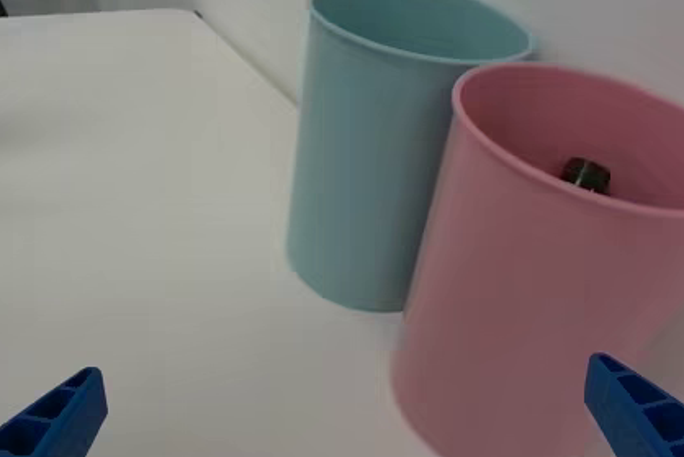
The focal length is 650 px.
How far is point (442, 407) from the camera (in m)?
0.405
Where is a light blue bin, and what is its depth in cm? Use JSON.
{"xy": [373, 118], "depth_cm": 42.5}
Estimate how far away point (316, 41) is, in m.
0.438
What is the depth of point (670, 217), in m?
0.285
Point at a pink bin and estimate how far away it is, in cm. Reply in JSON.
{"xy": [511, 289], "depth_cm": 33.6}
